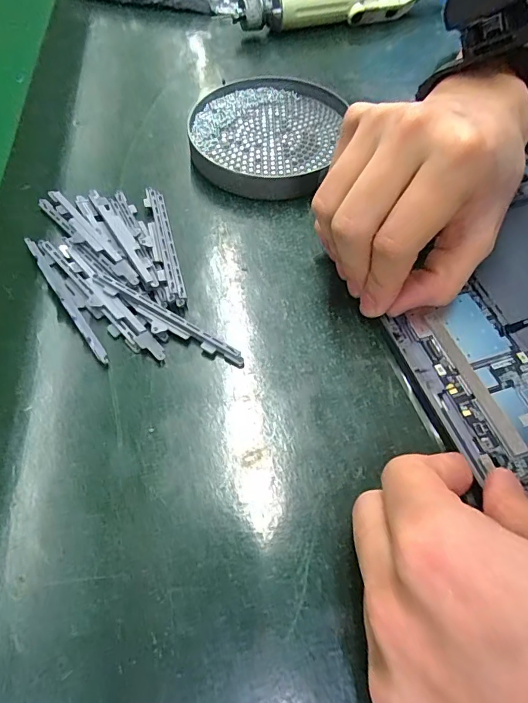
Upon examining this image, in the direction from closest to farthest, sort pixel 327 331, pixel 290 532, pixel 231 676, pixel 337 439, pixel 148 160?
1. pixel 231 676
2. pixel 290 532
3. pixel 337 439
4. pixel 327 331
5. pixel 148 160

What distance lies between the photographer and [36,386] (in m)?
0.207

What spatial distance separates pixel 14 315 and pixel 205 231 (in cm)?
11.7

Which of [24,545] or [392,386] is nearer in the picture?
[24,545]

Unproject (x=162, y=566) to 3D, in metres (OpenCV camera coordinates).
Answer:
(-0.040, 0.082, 0.178)

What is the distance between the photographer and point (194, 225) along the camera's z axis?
0.268 metres

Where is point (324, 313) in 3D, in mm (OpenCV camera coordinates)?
(32, -22, 238)

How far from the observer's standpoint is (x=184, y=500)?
7.47 inches

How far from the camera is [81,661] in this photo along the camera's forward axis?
0.161 meters

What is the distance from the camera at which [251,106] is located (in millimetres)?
313

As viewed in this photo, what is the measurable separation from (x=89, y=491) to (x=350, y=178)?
0.178m

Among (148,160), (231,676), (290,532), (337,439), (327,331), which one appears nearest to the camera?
(231,676)

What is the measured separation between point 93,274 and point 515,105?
234mm

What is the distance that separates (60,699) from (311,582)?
0.094 m

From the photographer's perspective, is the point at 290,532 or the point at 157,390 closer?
the point at 290,532

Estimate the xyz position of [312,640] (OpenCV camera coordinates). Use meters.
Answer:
(0.017, 0.102, 0.168)

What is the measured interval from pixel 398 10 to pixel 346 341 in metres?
0.368

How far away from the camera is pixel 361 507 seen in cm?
16.8

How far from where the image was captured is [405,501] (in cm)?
13.6

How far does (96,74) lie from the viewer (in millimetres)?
345

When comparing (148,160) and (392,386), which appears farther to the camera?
(148,160)

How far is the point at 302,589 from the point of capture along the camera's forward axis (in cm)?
17.5
